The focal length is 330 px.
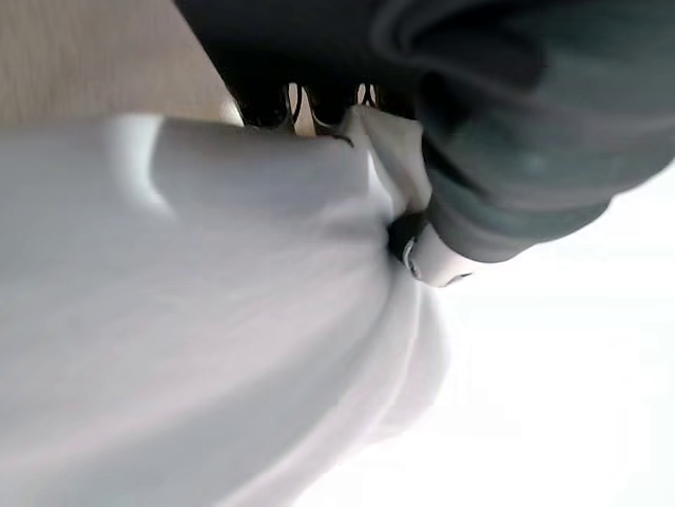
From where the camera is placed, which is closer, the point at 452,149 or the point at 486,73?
the point at 486,73

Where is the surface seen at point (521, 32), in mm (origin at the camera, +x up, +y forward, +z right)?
(45, 61, 33)

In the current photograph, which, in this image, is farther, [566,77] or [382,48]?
[382,48]

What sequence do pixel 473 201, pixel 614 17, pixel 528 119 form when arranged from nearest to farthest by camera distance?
1. pixel 614 17
2. pixel 528 119
3. pixel 473 201

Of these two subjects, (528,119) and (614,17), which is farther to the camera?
(528,119)

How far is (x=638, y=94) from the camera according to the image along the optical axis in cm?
6.3

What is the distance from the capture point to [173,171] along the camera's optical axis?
15.0cm

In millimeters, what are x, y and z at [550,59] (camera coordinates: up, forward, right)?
(39, 61, 38)

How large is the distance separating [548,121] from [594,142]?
0.015m

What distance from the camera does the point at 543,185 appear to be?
92 mm

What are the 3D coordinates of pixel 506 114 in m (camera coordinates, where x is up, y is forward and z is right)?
(0.036, 0.076, 0.037)

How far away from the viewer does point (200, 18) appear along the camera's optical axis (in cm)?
12.0

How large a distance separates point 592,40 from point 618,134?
2.9 centimetres

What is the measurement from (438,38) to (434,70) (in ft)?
0.033

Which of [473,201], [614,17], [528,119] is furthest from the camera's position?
[473,201]

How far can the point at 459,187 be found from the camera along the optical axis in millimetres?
112

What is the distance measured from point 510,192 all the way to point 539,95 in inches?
1.43

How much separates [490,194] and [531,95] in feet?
0.131

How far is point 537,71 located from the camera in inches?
2.49

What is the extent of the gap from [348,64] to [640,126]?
0.290ft

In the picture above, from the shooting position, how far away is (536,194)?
97 millimetres

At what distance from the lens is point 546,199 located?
0.098m

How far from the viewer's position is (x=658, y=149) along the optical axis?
88mm
